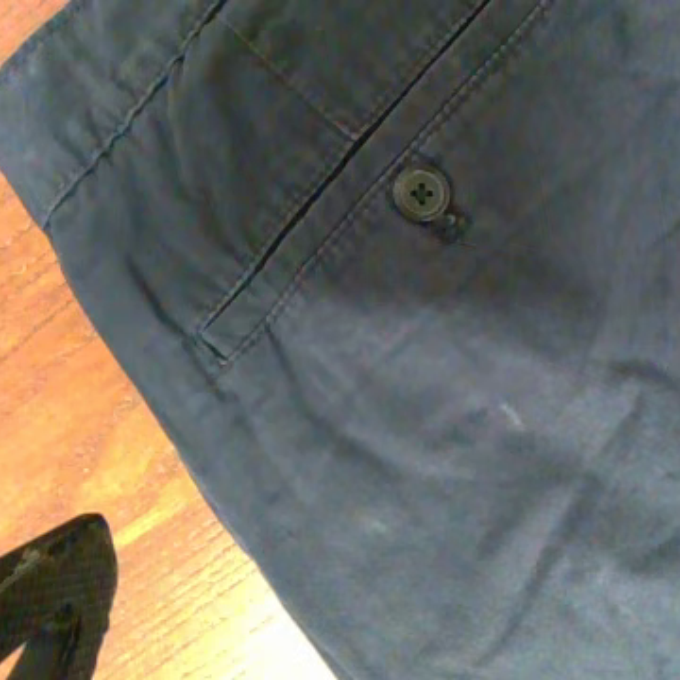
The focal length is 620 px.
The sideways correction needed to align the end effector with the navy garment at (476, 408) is 18 millimeters to the right.
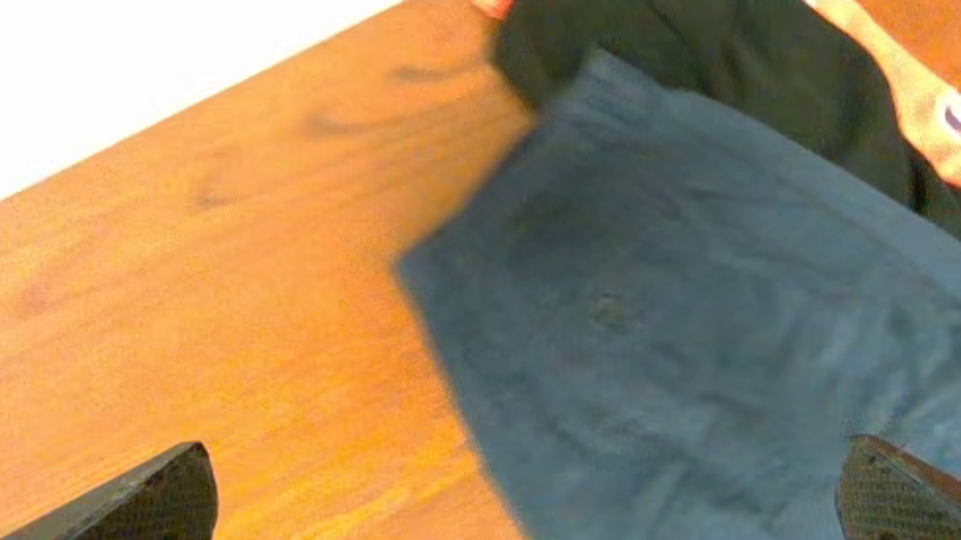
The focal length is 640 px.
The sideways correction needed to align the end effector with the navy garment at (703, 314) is 98 millimeters to the right.
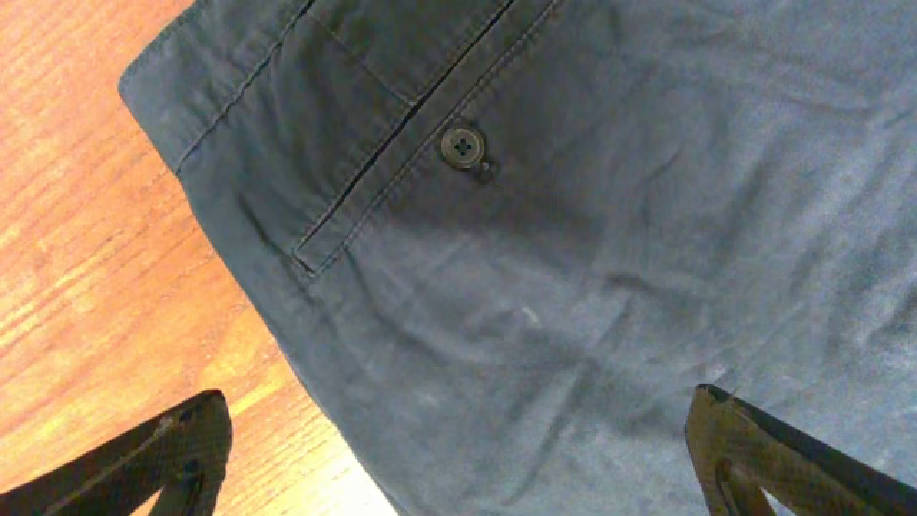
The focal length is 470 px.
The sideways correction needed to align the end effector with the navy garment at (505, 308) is 18 millimeters to the right.
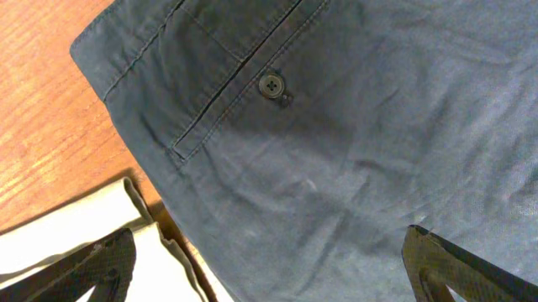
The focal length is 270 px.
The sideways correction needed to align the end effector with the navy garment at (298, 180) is 19 millimeters to the right.
